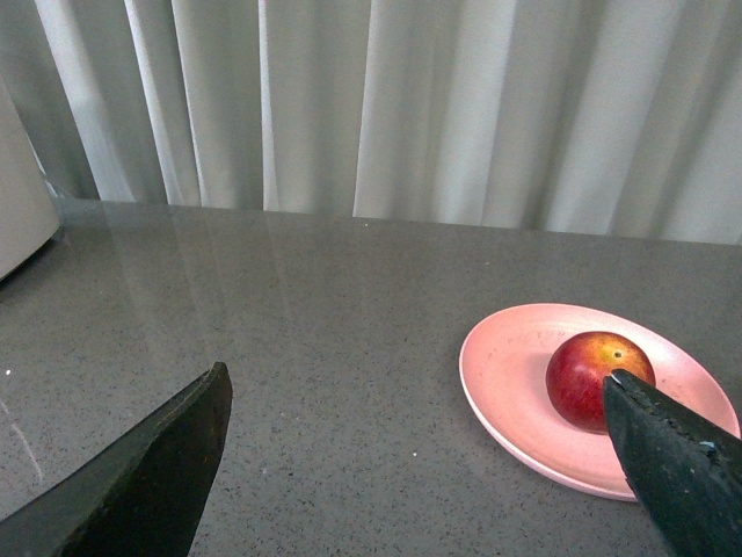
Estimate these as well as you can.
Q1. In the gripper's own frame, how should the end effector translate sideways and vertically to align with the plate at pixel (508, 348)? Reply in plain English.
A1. Move the gripper 132 mm right and 222 mm down.

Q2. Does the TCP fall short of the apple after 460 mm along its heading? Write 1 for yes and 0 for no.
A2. 0

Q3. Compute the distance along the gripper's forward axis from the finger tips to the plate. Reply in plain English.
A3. Approx. 298 mm.

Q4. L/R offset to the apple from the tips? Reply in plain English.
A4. 167 mm right, roughly.

